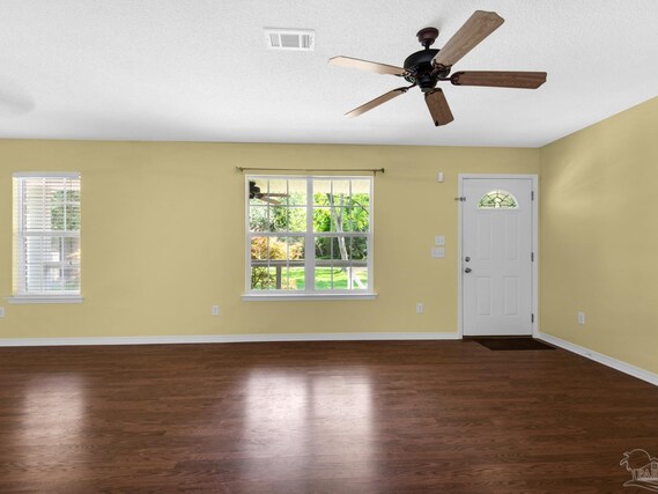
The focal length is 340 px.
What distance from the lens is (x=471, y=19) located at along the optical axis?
4.70 ft

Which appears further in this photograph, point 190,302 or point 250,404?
point 190,302

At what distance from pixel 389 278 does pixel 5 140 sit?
4762 millimetres

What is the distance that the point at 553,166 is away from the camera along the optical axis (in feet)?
13.5

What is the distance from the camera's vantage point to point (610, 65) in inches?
94.1

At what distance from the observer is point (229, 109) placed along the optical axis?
3109mm

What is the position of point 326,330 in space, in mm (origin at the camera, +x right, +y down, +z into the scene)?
(-33, 1022, 4207)

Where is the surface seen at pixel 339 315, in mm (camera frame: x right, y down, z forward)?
(123, 839, 4217)

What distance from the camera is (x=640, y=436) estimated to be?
84.0 inches

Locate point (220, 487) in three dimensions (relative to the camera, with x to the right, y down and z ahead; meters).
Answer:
(-0.54, 1.18, 1.68)

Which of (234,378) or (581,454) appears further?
(234,378)

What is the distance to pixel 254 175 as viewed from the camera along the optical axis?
4169 mm

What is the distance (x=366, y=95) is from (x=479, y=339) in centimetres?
319

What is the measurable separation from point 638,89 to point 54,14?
13.3 feet

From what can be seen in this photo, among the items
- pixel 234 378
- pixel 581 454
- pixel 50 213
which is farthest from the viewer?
pixel 50 213

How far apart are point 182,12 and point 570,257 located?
4268 millimetres

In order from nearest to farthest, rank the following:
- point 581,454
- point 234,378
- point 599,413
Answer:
point 581,454 < point 599,413 < point 234,378

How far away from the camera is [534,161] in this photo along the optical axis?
4.37 meters

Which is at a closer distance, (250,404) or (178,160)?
(250,404)

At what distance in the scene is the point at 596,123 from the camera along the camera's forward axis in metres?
3.51

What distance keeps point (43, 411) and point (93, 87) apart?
243 centimetres

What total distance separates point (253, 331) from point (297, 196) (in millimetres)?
1742

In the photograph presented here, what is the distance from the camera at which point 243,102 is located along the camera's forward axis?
116 inches
